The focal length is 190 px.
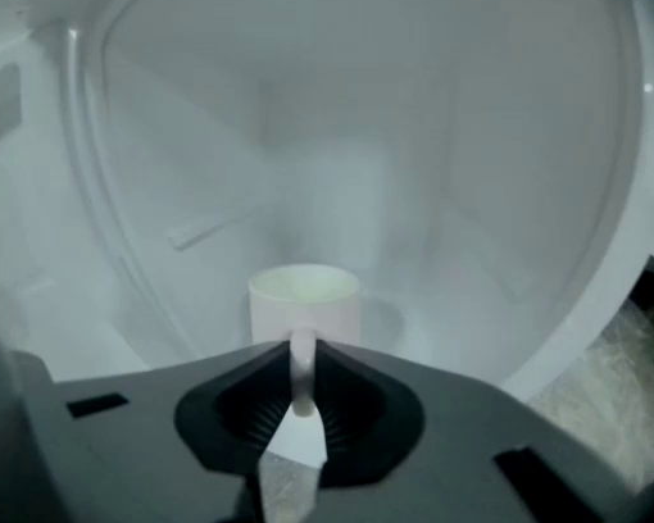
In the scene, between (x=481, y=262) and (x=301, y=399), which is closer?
(x=301, y=399)

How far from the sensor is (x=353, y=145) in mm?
197

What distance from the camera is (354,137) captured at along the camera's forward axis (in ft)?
0.632

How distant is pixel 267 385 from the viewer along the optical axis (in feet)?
0.253

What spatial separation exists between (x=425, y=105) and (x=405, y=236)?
0.145 m

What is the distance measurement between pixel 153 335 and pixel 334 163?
0.256 m

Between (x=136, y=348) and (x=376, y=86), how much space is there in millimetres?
355

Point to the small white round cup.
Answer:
(303, 299)

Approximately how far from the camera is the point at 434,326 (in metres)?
0.234

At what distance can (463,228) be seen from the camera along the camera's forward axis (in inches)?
7.66

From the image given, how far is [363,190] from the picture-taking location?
0.705 feet

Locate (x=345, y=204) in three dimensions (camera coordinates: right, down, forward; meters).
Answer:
(0.023, -0.068, 0.226)

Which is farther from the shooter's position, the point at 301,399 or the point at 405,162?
the point at 405,162

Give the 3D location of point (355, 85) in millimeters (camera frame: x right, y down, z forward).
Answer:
(38, -191, 165)

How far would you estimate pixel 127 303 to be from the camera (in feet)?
0.345

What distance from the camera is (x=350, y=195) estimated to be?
22.1cm

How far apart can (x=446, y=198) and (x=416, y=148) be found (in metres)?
0.063

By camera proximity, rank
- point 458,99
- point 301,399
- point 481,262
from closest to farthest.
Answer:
point 301,399 → point 458,99 → point 481,262
